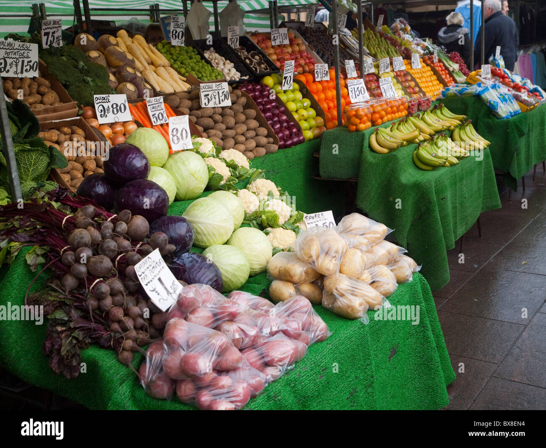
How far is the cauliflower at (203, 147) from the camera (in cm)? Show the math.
Edge pixels: (192, 146), (214, 146)
Actual size ≈ 14.5 cm
Size in the image = 214 − 192 = 22 px
Focal length ≈ 510 px
Depth = focal length × actual size / size in the image = 510 × 14.5 / 22 = 336.1 cm
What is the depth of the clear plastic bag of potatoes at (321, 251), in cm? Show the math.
Edge pixels: (296, 238), (342, 257)
Actual size ≈ 20.9 cm
Size in the image = √((342 − 296)² + (257 − 238)²) = 50 px
Depth = focal length × actual size / size in the image = 510 × 20.9 / 50 = 213.2 cm
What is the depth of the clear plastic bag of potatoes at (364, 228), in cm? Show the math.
Edge pixels: (340, 220), (385, 237)
Actual size ≈ 22.6 cm
Size in the image = √((385 − 340)² + (237 − 220)²) = 48 px
Depth = focal length × actual size / size in the image = 510 × 22.6 / 48 = 240.1 cm
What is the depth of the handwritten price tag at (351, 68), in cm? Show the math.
Edge pixels: (348, 59), (352, 77)
Actual size ≈ 19.9 cm
Size in the image = √((352 − 348)² + (77 − 59)²) = 18 px
Depth = focal length × actual size / size in the image = 510 × 19.9 / 18 = 563.8 cm
